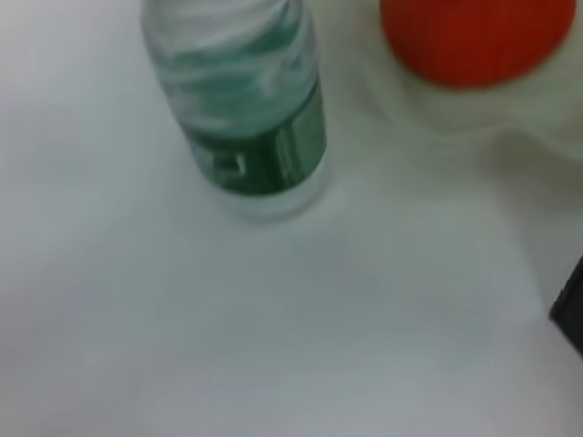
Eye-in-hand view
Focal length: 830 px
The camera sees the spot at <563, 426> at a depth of 32.9cm.
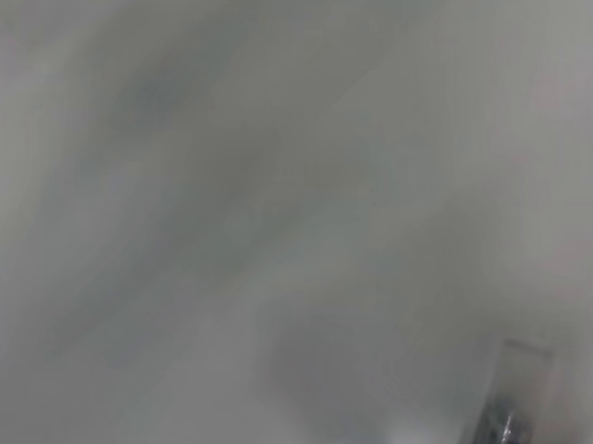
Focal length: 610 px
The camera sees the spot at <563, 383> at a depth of 18.7cm.
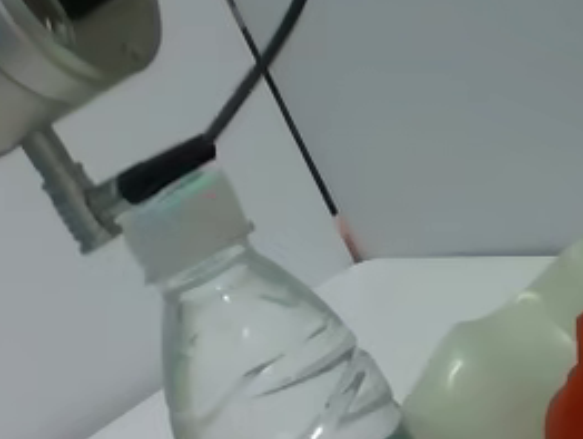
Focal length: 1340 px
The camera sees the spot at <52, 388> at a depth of 85.7cm.
